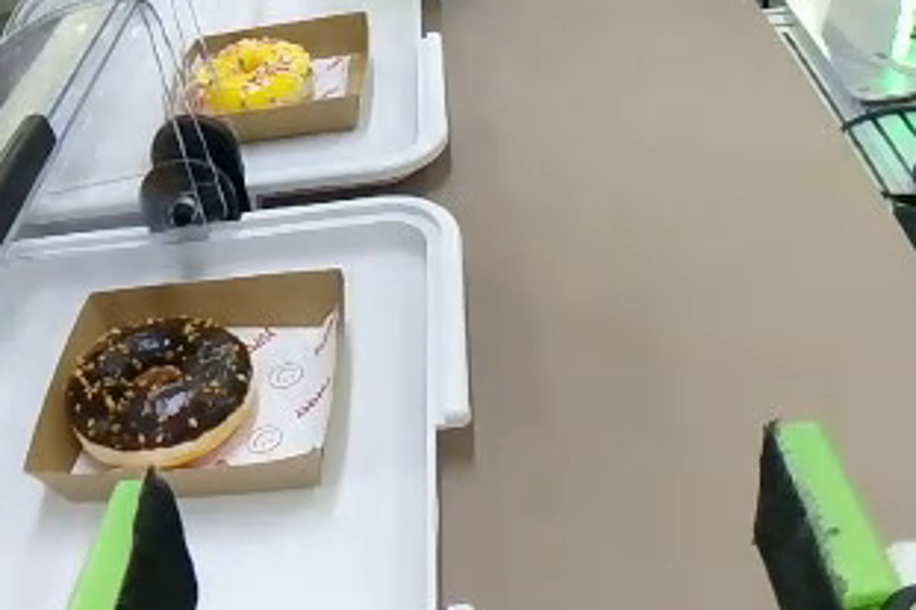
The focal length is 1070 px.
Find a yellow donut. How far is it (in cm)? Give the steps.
Position in the image: (260, 72)
Opposite edges: (192, 75), (310, 75)
Apparent span = 310 - 192 = 118 px
Actual span ~ 8.5 cm
Depth = focal length * actual span / apparent span = 1070 * 8.5 / 118 = 77.1 cm
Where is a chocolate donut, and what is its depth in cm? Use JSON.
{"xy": [160, 387], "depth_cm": 49.4}
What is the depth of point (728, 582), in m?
0.390
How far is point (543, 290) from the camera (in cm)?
56.4
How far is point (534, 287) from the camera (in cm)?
56.5
